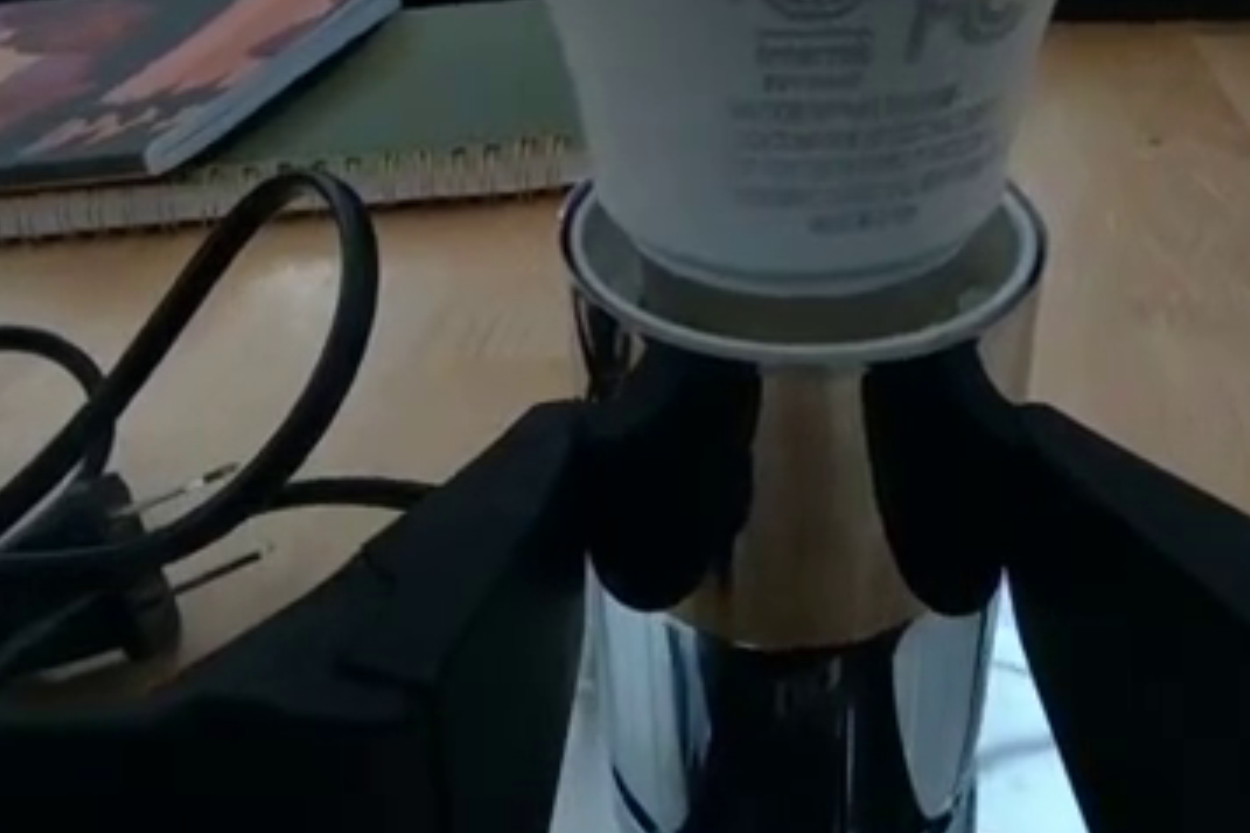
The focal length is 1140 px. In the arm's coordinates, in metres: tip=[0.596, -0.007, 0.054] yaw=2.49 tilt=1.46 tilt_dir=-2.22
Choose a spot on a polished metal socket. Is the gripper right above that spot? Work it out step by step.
Polished metal socket: pixel (782, 635)
Going straight down, the gripper lands at: (798, 825)
Offset right in the image ≈ -0.003 m
Offset up in the image ≈ -0.021 m (as if seen from straight overhead; perspective puts the point's pixel above the landing spot)
Image right, in the arm's axes = (cos(yaw), sin(yaw)) = (cos(2.49), sin(2.49)) = (-0.795, 0.606)
Image up, in the arm's axes = (-sin(yaw), cos(yaw)) = (-0.606, -0.795)
Move = offset right × image right + offset up × image up = -0.003 × (-0.795, 0.606) + (-0.021) × (-0.606, -0.795) = (0.015, 0.015) m
Target = tip + move = (0.596, -0.007) + (0.015, 0.015) = (0.611, 0.008) m
Length of the move = √(0.015² + 0.015²) = 0.021 m
Lined up (within 0.02 m)? 0.021 ≥ 0.02, so no
